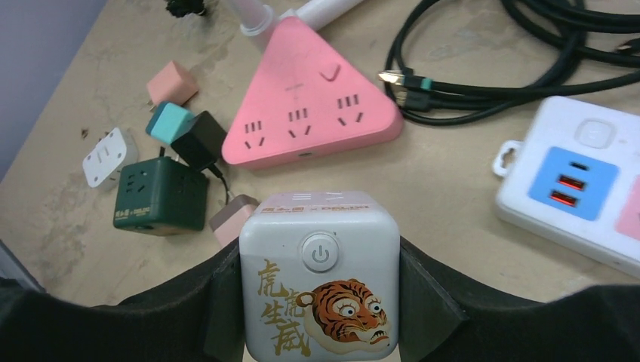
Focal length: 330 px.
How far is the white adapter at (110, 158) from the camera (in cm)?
37.1
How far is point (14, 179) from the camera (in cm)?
46.4
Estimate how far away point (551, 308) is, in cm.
4.3
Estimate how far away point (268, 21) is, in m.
0.28
